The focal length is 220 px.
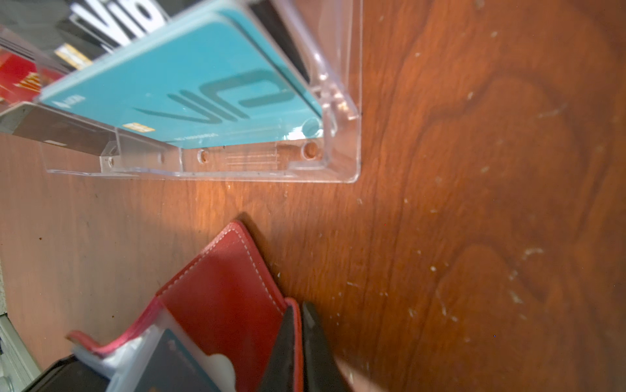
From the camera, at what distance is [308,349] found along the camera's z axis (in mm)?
68

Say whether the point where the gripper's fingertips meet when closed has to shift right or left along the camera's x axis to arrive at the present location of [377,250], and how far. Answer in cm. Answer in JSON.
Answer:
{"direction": "right", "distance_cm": 2.9}

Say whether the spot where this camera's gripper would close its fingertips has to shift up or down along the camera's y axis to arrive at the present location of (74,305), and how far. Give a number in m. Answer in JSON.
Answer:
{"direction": "down", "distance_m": 0.065}

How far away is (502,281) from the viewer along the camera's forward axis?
0.065 metres

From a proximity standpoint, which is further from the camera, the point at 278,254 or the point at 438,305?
the point at 278,254

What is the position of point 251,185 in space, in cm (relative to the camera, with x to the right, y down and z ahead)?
(-2.3, -0.3, 10.6)

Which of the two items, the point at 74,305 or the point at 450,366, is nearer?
the point at 450,366

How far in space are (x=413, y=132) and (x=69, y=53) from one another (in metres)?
0.111

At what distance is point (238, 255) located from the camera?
0.107 metres

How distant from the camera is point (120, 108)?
77mm

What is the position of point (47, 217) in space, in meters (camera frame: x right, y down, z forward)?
(-0.288, 0.028, 0.250)

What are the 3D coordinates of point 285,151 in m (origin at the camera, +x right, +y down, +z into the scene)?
(-0.006, -0.016, 0.094)

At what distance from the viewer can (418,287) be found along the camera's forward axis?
0.075 metres

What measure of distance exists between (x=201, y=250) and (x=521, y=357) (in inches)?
5.41

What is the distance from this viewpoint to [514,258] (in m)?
0.063

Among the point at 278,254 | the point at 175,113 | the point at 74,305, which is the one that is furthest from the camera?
the point at 74,305

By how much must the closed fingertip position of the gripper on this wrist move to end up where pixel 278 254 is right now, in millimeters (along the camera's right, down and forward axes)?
(-9, -23, 8)

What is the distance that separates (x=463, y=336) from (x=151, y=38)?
0.115 m

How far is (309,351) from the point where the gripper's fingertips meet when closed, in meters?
0.028

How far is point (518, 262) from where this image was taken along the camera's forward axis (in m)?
0.063

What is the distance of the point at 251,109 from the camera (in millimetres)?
68

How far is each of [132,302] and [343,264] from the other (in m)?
0.180

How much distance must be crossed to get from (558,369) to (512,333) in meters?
0.012

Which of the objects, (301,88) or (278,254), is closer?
(301,88)

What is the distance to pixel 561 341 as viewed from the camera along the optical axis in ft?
0.197

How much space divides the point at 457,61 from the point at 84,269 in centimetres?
31.3

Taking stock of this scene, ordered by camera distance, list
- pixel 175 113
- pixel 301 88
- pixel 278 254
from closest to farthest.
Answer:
pixel 301 88, pixel 175 113, pixel 278 254
